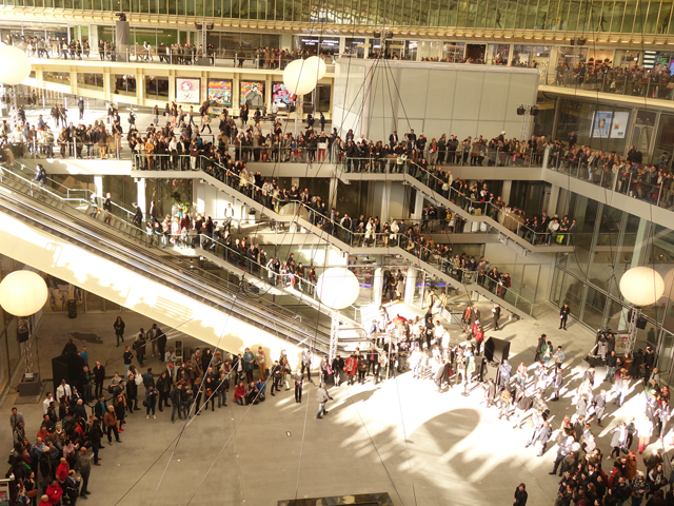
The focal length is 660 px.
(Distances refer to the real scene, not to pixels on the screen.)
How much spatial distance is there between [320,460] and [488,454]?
3969mm

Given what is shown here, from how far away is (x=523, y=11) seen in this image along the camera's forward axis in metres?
35.1

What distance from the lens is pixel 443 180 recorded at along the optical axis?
23465 mm

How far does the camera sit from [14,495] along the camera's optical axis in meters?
11.5

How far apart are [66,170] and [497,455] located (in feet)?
49.8

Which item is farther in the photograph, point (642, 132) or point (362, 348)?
point (642, 132)

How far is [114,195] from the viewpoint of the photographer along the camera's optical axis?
912 inches

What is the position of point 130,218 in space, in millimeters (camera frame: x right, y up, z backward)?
(-6277, 1038, -19854)

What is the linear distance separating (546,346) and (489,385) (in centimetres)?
327

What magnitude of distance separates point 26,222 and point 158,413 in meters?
5.84

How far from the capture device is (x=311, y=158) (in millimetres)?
23268

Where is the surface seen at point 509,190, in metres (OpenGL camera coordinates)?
(6.66, 2.43, -26.10)

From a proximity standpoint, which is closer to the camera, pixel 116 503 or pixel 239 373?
pixel 116 503

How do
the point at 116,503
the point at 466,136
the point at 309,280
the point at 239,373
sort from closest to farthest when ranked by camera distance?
the point at 116,503, the point at 239,373, the point at 309,280, the point at 466,136

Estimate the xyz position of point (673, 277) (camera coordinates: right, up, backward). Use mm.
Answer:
(9951, -730, -20228)

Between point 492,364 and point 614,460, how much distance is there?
12.7ft

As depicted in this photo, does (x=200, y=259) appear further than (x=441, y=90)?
No

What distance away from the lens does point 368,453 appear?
50.6 feet

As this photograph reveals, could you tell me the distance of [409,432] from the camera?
647 inches

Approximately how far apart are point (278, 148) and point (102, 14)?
16.3 m

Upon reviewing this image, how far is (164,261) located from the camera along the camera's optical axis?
1831 centimetres

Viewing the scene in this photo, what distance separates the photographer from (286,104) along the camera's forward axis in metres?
30.4

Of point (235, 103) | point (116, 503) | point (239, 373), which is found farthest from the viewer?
point (235, 103)
